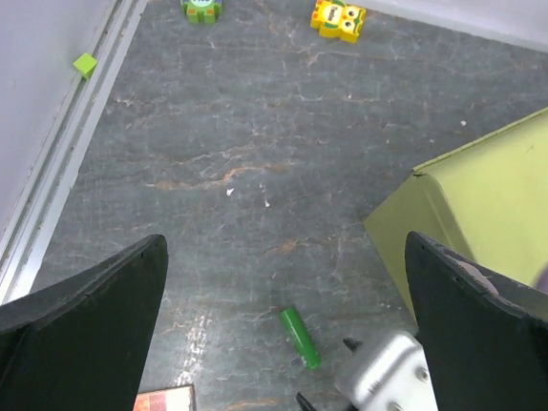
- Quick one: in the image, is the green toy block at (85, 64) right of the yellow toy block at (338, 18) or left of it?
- left
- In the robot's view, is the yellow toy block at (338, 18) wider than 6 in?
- nope
